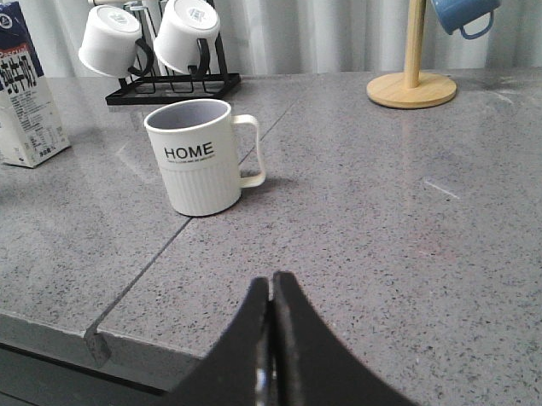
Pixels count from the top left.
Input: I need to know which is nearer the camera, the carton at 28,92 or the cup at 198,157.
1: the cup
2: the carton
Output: 1: the cup
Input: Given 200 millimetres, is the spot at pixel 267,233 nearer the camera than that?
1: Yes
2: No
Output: 2: No
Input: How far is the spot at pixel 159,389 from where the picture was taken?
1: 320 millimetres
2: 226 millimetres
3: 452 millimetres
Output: 1: 320 millimetres
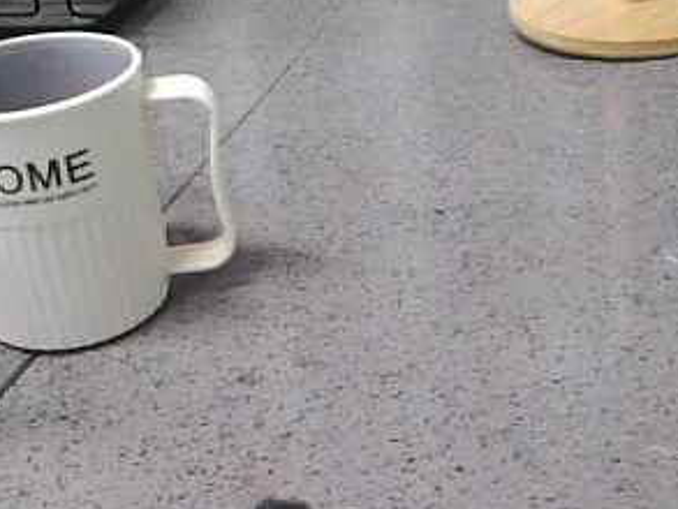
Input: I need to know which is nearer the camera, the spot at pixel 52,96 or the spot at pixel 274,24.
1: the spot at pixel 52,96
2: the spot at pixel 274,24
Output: 1: the spot at pixel 52,96
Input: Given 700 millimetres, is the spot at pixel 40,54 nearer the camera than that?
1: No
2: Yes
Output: 2: Yes
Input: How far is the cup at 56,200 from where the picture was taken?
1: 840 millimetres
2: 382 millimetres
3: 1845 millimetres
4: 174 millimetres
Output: 2: 382 millimetres
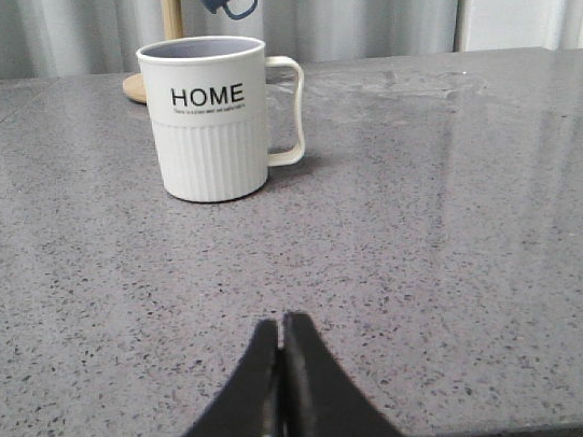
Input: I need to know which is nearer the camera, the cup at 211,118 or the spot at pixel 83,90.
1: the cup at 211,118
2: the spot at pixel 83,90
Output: 1: the cup at 211,118
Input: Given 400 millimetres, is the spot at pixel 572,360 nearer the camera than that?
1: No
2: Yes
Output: 2: Yes
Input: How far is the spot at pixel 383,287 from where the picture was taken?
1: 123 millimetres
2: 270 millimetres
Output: 2: 270 millimetres
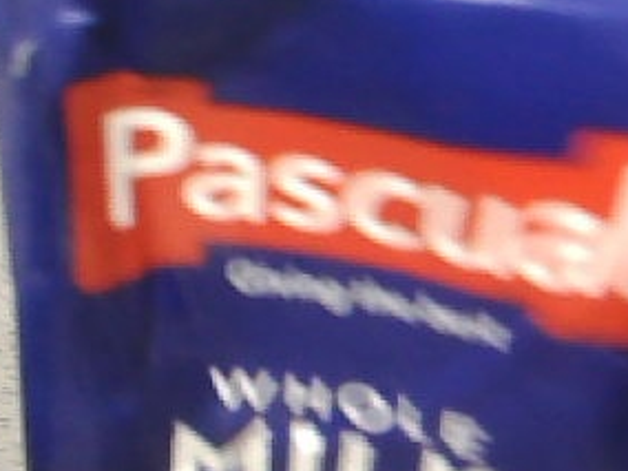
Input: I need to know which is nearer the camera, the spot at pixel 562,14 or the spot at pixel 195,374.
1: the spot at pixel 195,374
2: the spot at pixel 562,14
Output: 2: the spot at pixel 562,14
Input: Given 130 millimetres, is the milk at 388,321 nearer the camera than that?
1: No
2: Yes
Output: 2: Yes
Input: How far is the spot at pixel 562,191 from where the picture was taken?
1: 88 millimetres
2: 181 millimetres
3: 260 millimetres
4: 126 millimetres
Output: 1: 88 millimetres
